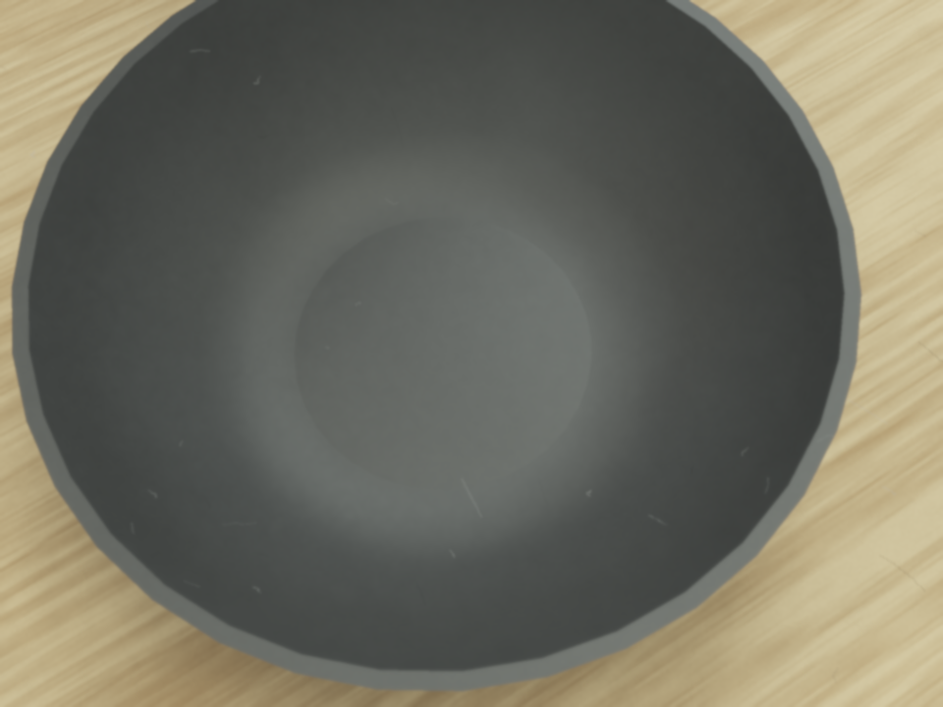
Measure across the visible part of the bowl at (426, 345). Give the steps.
Actual size ≈ 14.7 cm
Opposite edges: (12, 345), (857, 345)
Size in pixels = 857 - 12 = 845 px
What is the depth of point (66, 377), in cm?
21.7
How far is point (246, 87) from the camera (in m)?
0.25
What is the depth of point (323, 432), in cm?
24.6
